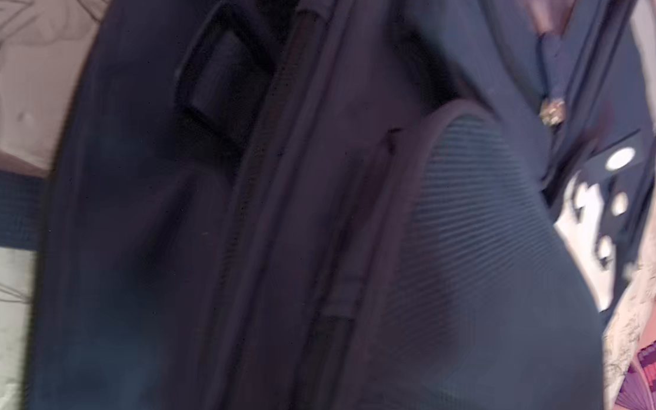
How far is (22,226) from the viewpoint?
0.151 metres

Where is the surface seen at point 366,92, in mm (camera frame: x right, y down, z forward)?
(13, -34, 132)

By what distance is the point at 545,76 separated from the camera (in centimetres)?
18.7

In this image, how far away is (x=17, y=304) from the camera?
0.156 meters

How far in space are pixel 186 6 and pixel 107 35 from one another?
0.028 meters

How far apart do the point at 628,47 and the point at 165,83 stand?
26.9cm

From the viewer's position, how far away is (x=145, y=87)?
159mm

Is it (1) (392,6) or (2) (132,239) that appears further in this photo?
(2) (132,239)

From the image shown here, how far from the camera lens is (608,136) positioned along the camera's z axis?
23.5 cm

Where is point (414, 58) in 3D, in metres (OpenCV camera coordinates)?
(0.033, -0.050, 0.147)

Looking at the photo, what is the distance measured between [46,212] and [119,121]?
1.45 inches

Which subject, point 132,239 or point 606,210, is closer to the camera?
point 132,239

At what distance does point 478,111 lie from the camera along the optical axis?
0.403 ft

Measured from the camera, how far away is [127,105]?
6.17 inches

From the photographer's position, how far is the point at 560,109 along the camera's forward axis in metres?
0.197

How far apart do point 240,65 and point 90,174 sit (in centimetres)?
6.3

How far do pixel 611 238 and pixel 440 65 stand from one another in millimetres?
229

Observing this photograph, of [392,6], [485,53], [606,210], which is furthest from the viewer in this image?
[606,210]

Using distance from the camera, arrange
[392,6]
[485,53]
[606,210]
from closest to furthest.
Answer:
[392,6]
[485,53]
[606,210]

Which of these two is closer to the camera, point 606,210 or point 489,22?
point 489,22

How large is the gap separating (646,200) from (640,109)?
0.098 metres

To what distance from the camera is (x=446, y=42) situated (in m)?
0.143

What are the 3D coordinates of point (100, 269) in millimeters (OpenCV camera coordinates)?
(-78, 23, 157)
